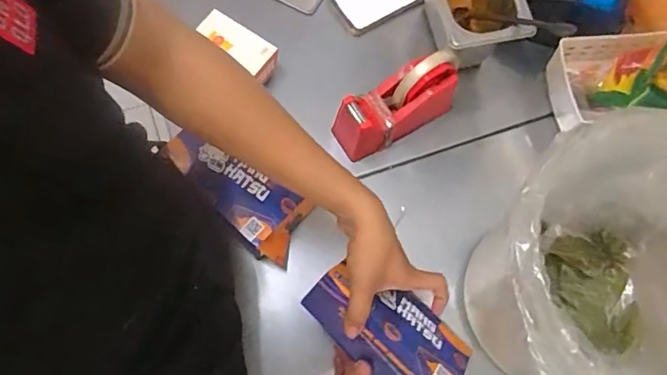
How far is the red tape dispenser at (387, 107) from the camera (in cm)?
64.9
